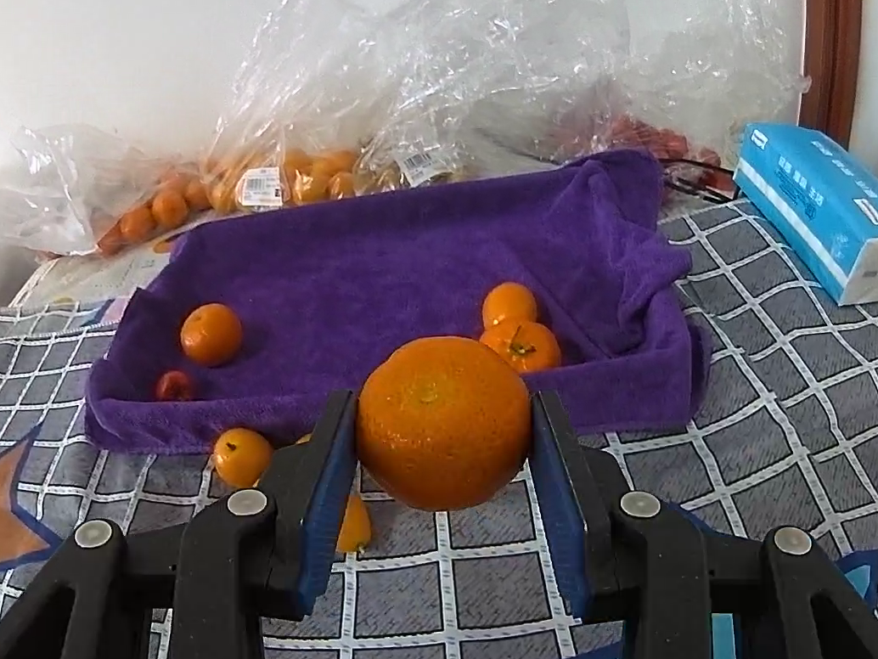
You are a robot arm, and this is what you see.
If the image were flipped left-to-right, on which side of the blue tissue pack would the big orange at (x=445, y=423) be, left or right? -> Right.
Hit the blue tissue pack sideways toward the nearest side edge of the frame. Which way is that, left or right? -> Right.
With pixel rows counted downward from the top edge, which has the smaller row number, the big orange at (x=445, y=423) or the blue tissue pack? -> The blue tissue pack.
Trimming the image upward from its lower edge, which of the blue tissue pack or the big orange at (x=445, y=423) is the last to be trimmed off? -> The blue tissue pack.
